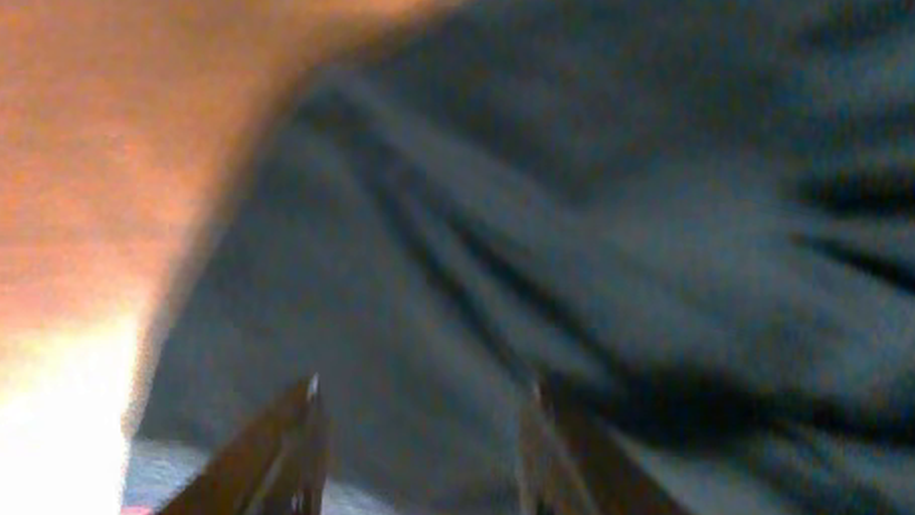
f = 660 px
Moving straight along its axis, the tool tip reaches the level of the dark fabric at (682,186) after 5.7 in.
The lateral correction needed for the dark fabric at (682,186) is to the right.
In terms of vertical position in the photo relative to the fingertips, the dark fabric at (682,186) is further up.
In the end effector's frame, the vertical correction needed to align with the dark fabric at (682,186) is 1.3 in down.
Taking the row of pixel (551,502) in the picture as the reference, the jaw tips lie above it.
